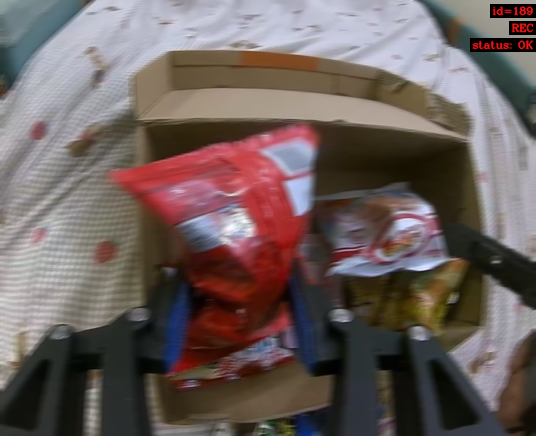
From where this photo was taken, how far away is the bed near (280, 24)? 0.531 metres
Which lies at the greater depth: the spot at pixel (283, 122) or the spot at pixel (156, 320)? the spot at pixel (283, 122)
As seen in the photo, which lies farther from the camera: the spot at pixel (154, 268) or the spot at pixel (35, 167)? the spot at pixel (35, 167)
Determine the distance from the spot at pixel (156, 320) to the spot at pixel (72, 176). 0.257 metres
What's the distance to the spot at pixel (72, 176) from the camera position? 0.240 metres
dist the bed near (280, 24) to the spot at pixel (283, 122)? 0.558 metres
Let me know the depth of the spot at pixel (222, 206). 0.084 metres
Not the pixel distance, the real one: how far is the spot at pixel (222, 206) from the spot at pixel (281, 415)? 0.136 metres
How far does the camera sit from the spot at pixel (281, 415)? 0.132 metres
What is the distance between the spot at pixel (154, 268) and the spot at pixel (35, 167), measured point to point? 0.226 metres
